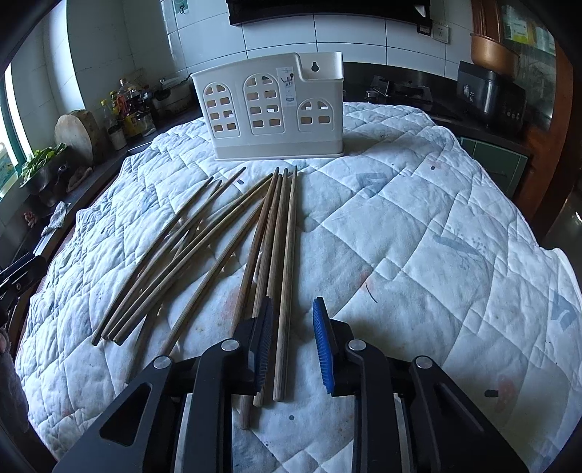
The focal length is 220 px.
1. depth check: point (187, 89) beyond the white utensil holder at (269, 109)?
Yep
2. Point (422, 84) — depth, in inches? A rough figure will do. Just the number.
29
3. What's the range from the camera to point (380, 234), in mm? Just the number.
180
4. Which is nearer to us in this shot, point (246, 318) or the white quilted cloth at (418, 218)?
point (246, 318)
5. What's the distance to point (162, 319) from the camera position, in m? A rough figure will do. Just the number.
0.15
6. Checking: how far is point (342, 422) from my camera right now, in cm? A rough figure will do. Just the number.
9
